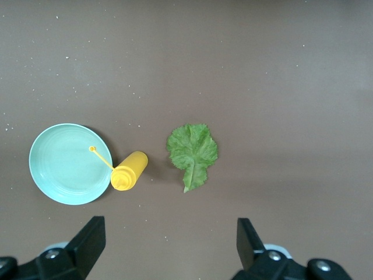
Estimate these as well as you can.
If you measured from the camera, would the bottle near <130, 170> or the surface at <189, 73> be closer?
the bottle near <130, 170>
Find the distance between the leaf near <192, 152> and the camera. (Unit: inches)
21.2 in
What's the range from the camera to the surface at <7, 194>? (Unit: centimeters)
56.8 cm
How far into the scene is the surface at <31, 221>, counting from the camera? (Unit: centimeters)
58.0 cm
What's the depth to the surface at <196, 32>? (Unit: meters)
0.508 m
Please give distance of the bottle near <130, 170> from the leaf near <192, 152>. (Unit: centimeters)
17.3 cm
